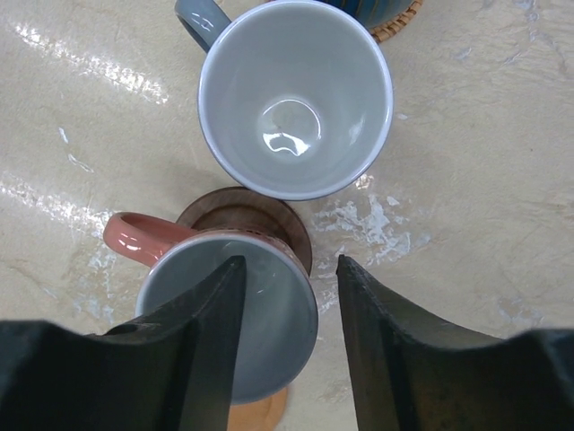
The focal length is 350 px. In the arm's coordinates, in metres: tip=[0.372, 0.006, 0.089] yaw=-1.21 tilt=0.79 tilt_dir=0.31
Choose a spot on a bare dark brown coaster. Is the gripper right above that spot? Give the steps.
Bare dark brown coaster: at (231, 206)
Spot straight below the gripper: (290, 263)
Error right in the image ≈ -0.033 m
Error up in the image ≈ 0.020 m
Image right, in the arm's axes = (cos(yaw), sin(yaw)) = (cos(-1.21), sin(-1.21)) = (0.353, -0.936)
Image up, in the arm's axes = (-sin(yaw), cos(yaw)) = (0.936, 0.353)
Move = error right × image right + error up × image up = -0.033 × (0.353, -0.936) + 0.020 × (0.936, 0.353) = (0.007, 0.038) m
Target = tip + move = (0.372, 0.006) + (0.007, 0.038) = (0.379, 0.044) m
Distance to move = √(0.007² + 0.038²) = 0.039 m
Lined up (within 0.02 m)? 0.039 ≥ 0.02, so no
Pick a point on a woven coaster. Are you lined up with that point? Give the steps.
Woven coaster: at (387, 33)
Spot straight below the gripper: (290, 263)
Error right in the image ≈ 0.060 m
Error up in the image ≈ 0.123 m
Image right, in the arm's axes = (cos(yaw), sin(yaw)) = (cos(-1.21), sin(-1.21)) = (0.353, -0.936)
Image up, in the arm's axes = (-sin(yaw), cos(yaw)) = (0.936, 0.353)
Move = error right × image right + error up × image up = 0.060 × (0.353, -0.936) + 0.123 × (0.936, 0.353) = (0.136, -0.013) m
Target = tip + move = (0.372, 0.006) + (0.136, -0.013) = (0.508, -0.007) m
Distance to move = √(0.136² + (-0.013)²) = 0.137 m
Lined up (within 0.02 m)? 0.137 ≥ 0.02, so no
